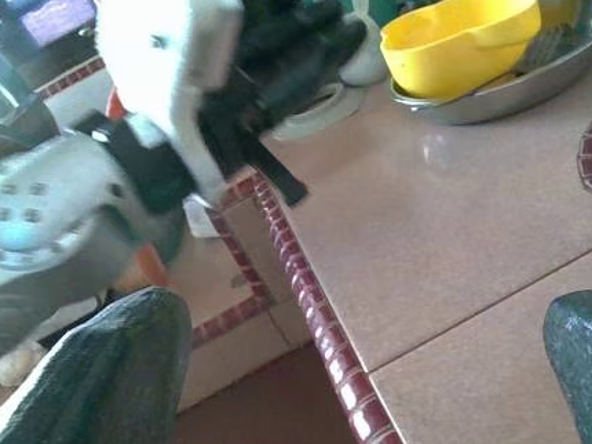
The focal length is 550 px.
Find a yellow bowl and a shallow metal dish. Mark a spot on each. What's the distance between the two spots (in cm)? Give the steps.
Yellow bowl: at (445, 48), depth ≈ 35.5 cm
Shallow metal dish: at (583, 15), depth ≈ 36.9 cm
Gap across the image ≈ 10.1 cm
Depth gap = 36.9 − 35.5 = 1.4 cm
Distance = √(gap across the image² + depth gap²) = √(10.1² + 1.4²) = 10.2 cm
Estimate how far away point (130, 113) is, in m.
0.220
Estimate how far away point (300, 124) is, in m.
0.513
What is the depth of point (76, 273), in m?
0.216
